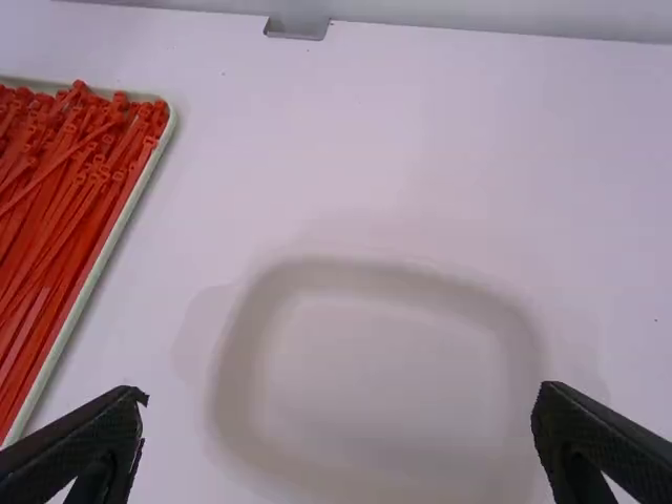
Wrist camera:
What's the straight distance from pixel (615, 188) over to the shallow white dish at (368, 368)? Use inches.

About 9.0 inches apart.

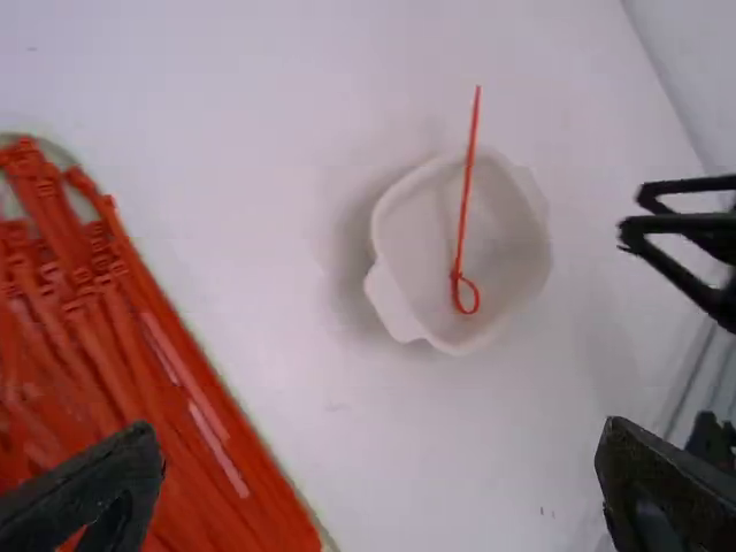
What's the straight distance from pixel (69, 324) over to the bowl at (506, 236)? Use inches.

About 14.5 inches apart.

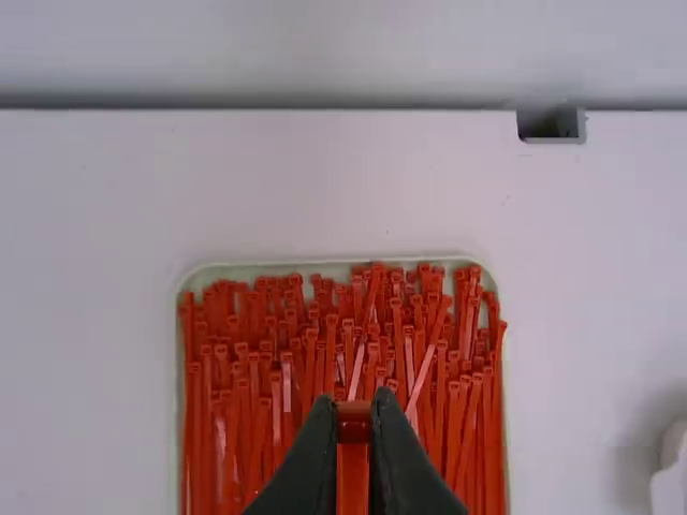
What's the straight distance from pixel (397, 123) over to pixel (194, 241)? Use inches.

About 7.9 inches apart.

